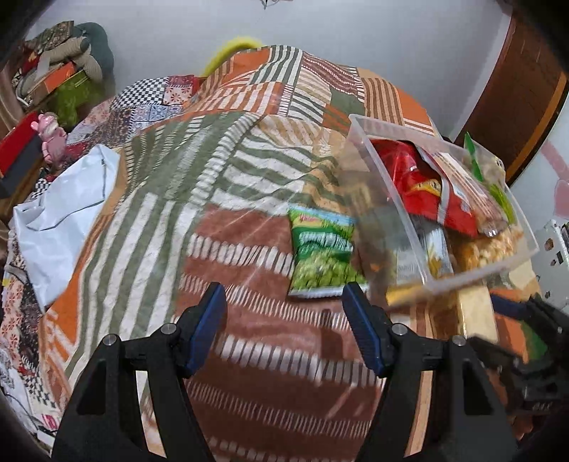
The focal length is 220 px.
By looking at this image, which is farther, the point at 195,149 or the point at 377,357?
the point at 195,149

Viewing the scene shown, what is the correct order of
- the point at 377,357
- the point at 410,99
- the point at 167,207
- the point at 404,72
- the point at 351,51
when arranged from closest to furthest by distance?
the point at 377,357 → the point at 167,207 → the point at 410,99 → the point at 351,51 → the point at 404,72

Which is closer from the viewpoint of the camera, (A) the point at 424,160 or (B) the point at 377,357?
(B) the point at 377,357

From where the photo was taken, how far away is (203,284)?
153 millimetres

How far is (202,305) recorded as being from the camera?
0.299 ft

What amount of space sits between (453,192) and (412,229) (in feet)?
0.19

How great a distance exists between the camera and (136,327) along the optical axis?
13.4cm

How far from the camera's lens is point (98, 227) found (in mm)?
237

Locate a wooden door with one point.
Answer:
(515, 103)

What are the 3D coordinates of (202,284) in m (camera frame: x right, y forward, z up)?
(-0.063, 0.153, -0.041)

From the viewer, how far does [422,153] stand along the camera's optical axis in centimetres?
14.0

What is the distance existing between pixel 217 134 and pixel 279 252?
0.13 m

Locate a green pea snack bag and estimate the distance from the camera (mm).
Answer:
[323,256], 148 mm

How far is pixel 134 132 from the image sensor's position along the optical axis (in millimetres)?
565

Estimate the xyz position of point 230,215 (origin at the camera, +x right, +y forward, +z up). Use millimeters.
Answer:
(-45, 173, 11)

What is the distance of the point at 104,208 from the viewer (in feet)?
0.86

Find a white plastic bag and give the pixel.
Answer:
(64, 216)

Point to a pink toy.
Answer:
(53, 139)

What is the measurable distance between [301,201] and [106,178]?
444 millimetres

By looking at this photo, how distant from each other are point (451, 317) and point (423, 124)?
0.57 metres

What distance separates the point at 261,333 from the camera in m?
0.13
